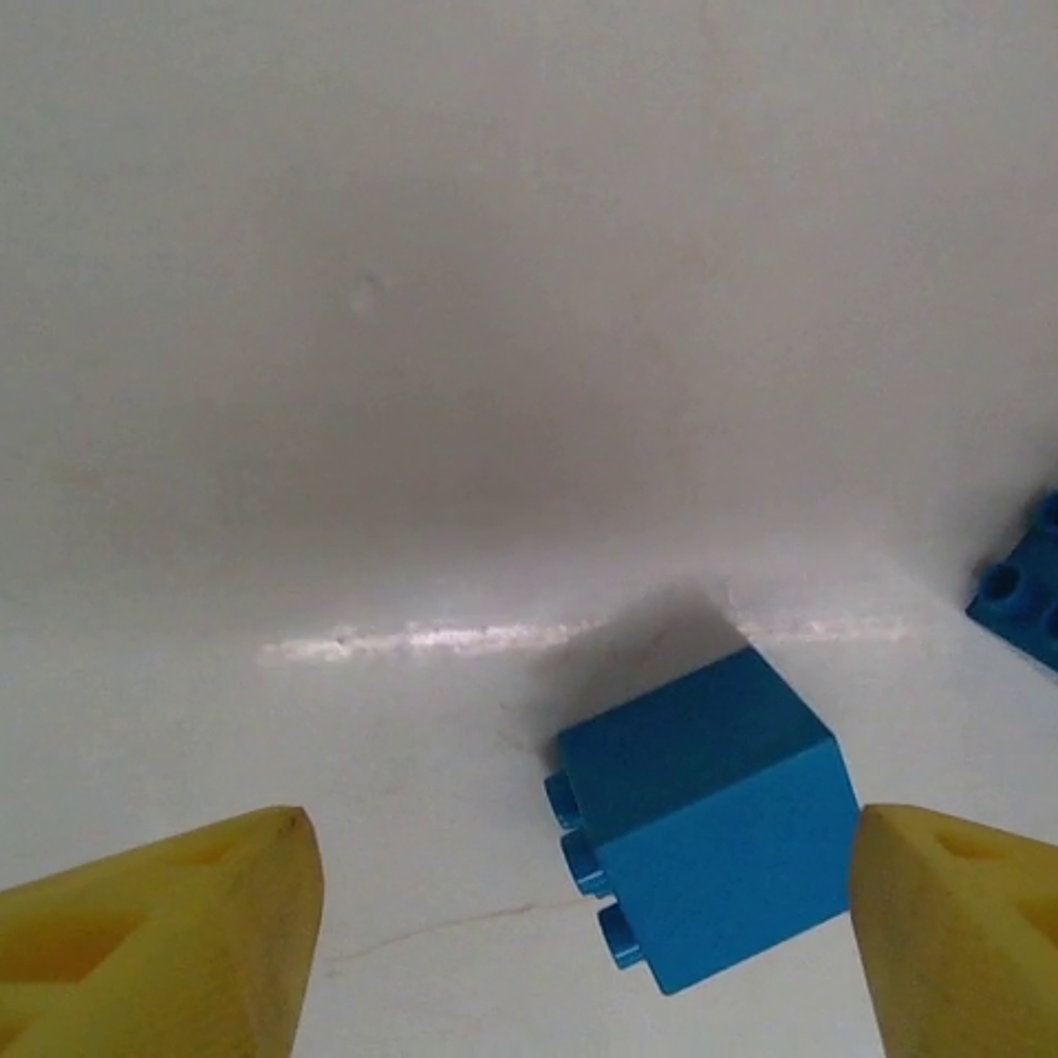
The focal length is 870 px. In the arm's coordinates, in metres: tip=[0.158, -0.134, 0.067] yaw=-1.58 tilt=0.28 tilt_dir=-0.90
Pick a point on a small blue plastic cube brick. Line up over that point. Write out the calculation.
Small blue plastic cube brick: pixel (713, 827)
Where the gripper would land: (510, 653)
Offset right in the picture ~ 0.024 m
Offset up in the picture ~ -0.016 m
Picture right, in the arm's axes = (cos(yaw), sin(yaw)) = (cos(-1.58), sin(-1.58)) = (-0.009, -1.000)
Picture up, in the arm's axes = (-sin(yaw), cos(yaw)) = (1.000, -0.009)
Move = offset right * picture right + offset up * picture up = 0.024 * (-0.009, -1.000) + (-0.016) * (1.000, -0.009) = (-0.016, -0.024) m
New position = tip + move = (0.158, -0.134) + (-0.016, -0.024) = (0.142, -0.158) m
Distance to move = sqrt((-0.016)**2 + (-0.024)**2) = 0.029 m
Already lined up (within 0.02 m)? 0.029 >= 0.02, so no
